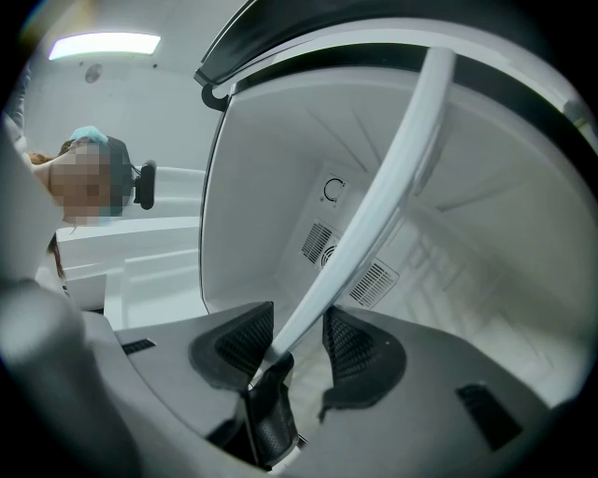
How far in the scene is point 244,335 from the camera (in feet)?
0.237

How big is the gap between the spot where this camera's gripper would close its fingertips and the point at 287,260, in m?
0.270

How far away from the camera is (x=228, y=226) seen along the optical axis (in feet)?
0.704

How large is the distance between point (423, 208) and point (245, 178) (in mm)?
273

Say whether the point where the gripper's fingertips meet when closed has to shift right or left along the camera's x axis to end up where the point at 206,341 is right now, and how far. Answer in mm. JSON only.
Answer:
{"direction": "left", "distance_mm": 37}

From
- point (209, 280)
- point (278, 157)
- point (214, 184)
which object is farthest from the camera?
point (209, 280)

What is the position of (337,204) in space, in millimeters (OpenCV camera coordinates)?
(73, -63, 267)

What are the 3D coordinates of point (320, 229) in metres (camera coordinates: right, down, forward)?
(0.042, -0.017, 0.300)

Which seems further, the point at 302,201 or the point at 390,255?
the point at 302,201

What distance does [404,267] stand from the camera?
201mm

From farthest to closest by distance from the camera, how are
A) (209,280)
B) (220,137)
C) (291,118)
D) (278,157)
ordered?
(209,280) → (278,157) → (220,137) → (291,118)

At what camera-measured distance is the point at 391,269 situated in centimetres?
21.5

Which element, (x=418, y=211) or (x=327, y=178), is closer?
(x=418, y=211)

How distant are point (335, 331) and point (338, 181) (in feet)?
0.825

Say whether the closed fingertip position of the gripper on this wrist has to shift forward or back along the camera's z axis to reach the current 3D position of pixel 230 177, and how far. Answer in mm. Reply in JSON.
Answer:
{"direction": "forward", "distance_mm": 66}

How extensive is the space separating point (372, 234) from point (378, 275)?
0.211 metres

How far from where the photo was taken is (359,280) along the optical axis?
0.835ft

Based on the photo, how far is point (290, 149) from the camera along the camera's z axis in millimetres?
205

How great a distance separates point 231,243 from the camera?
0.778 feet

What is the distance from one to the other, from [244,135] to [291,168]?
9.8 cm

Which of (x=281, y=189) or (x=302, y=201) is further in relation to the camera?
(x=302, y=201)

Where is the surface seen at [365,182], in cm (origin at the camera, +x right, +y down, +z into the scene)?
(11.4, -9.6, 22.5)

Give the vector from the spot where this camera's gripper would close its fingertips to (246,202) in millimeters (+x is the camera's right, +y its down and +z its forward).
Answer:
(-80, -109, 106)

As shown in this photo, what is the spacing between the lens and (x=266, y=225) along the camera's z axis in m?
0.275

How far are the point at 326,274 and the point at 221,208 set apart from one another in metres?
0.188

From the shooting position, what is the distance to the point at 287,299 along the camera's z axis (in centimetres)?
36.1

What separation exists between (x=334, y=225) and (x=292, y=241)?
0.120 meters
